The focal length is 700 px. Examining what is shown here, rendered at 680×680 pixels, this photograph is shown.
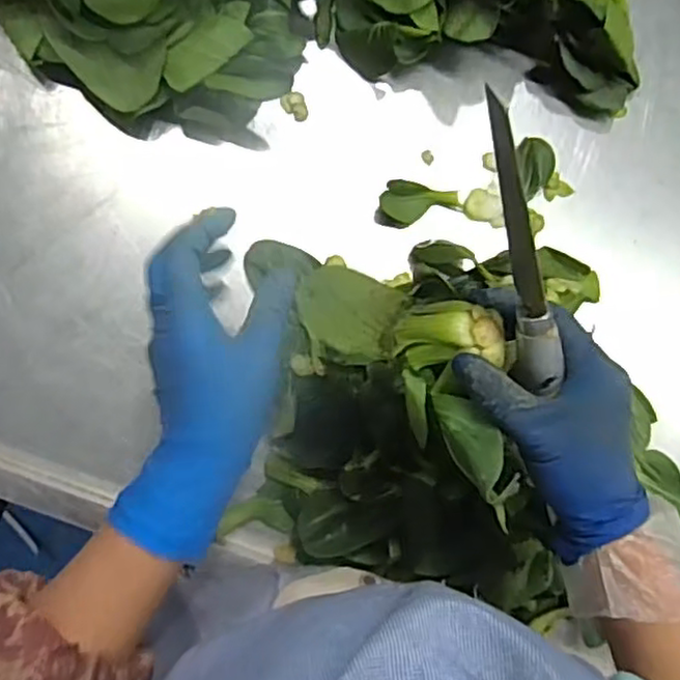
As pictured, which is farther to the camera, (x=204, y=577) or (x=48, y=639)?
(x=204, y=577)

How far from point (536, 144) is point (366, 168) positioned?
0.442 ft

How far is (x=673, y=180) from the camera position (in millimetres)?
556

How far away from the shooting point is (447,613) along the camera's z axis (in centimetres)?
27.3

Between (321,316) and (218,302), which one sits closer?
(218,302)

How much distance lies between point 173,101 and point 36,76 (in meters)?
0.104

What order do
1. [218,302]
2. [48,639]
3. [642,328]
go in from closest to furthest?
[48,639]
[218,302]
[642,328]

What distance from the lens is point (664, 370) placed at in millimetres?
536

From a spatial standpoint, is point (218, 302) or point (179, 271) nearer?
point (179, 271)

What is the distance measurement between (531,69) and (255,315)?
13.86 inches

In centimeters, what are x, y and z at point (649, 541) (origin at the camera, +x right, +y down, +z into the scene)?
(15.3, 9.9, 34.2)

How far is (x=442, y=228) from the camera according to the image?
53.1 centimetres

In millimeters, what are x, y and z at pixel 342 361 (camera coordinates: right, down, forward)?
(2, 15, 497)

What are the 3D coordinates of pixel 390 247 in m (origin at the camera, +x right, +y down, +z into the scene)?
(0.039, -0.072, 0.531)

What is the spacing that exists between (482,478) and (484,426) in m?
0.031

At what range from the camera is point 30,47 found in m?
0.488

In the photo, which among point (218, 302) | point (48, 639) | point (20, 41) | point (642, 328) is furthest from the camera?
point (642, 328)

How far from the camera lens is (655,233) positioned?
55.1 centimetres

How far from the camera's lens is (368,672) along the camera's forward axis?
0.243 meters

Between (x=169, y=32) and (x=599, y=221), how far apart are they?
353 millimetres

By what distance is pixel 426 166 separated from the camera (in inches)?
21.23

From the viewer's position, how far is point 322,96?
0.540 meters

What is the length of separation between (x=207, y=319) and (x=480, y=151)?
11.65 inches
